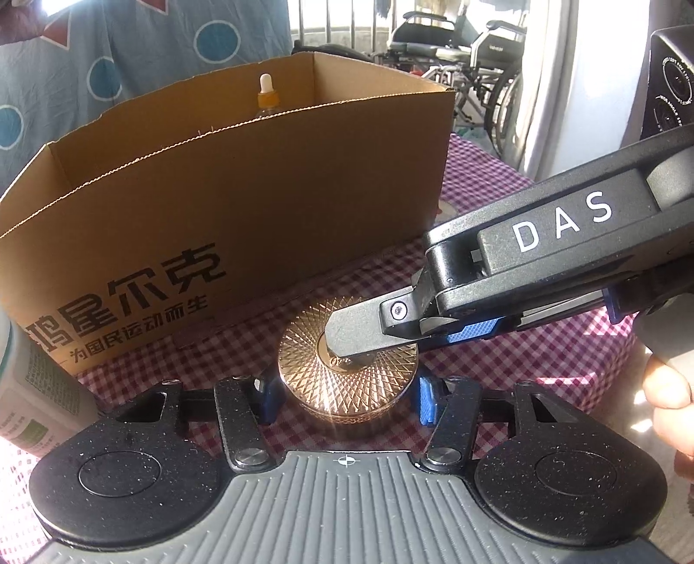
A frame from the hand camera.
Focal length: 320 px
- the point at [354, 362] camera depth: 113 millimeters
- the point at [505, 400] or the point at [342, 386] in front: The point at [505, 400]
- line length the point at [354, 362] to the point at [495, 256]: 69 millimeters
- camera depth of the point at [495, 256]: 58 millimeters
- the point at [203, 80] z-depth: 236 millimeters
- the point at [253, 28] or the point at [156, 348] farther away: The point at [253, 28]
